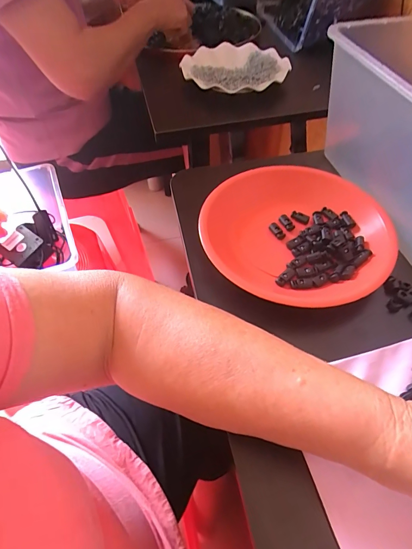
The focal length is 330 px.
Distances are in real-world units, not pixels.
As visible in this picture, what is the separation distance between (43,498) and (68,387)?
83 millimetres

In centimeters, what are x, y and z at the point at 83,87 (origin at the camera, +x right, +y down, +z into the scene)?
(-24.4, -37.3, 66.3)

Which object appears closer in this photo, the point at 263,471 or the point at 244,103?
the point at 263,471

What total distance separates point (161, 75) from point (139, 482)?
831 mm

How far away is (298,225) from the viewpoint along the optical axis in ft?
1.21

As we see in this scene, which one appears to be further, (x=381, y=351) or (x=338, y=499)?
(x=381, y=351)

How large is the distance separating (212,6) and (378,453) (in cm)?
90.2

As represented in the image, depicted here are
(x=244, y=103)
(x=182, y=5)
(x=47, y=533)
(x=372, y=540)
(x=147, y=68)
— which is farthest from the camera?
(x=147, y=68)

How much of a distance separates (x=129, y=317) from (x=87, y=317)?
0.094 feet

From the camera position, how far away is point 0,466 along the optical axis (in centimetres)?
16.9

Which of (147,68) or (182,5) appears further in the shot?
(147,68)

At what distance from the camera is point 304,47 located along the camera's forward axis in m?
0.67

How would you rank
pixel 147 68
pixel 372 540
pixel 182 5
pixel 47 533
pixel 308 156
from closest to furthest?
1. pixel 47 533
2. pixel 372 540
3. pixel 308 156
4. pixel 182 5
5. pixel 147 68

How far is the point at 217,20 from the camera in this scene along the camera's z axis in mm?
709

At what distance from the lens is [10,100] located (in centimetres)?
62.9

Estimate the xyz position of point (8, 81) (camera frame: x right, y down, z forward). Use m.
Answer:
(-0.355, -0.348, 0.599)

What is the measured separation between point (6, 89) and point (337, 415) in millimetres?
741

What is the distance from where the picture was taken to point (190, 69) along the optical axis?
0.59m

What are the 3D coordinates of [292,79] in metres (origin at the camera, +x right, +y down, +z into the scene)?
(0.183, -0.416, 0.708)

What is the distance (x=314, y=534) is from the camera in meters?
0.21

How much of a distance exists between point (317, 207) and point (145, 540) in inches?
14.47

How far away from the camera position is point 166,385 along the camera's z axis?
23.1 cm

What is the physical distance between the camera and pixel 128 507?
0.931ft
